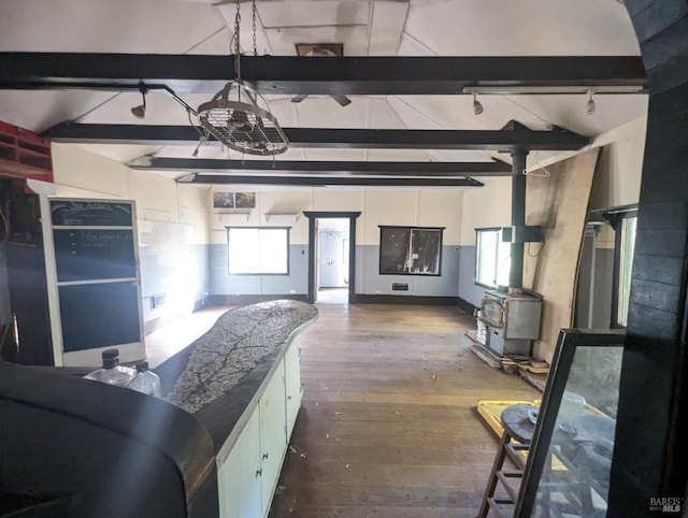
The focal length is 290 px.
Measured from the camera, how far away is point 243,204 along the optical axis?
21.9ft

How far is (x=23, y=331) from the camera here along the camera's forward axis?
116 inches

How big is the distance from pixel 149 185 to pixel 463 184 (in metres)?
5.45

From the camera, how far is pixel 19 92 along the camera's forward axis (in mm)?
2510

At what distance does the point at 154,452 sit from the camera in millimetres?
469

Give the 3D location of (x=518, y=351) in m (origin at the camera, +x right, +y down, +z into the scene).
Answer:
(2.17, 1.16, 3.62)

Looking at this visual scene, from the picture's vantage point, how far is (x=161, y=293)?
5008mm

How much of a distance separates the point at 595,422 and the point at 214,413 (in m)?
1.62

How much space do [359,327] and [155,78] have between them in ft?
14.1

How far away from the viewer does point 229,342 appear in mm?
1724

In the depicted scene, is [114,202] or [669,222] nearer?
[669,222]

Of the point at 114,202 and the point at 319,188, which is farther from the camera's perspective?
the point at 319,188

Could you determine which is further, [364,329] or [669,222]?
[364,329]

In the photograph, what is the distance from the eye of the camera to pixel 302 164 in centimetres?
437

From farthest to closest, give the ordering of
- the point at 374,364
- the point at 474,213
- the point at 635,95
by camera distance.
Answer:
the point at 474,213 > the point at 374,364 > the point at 635,95

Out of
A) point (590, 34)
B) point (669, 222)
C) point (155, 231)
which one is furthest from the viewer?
point (155, 231)

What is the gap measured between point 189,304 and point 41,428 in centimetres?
607

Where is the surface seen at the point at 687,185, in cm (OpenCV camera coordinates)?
(83, -18, 70)

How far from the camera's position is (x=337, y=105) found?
3.83m

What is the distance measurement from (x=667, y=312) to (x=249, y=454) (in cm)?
149

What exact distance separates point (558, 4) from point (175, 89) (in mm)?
2553

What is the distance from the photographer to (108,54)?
6.13 feet

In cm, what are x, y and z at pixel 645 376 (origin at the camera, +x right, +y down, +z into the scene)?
(80, 31, 77)
